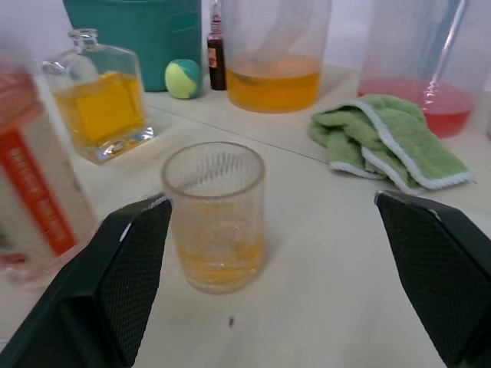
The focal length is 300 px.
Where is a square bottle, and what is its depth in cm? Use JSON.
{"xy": [100, 104], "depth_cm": 34.5}
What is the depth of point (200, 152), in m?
0.221
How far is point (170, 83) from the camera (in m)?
0.507
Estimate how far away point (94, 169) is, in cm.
36.2
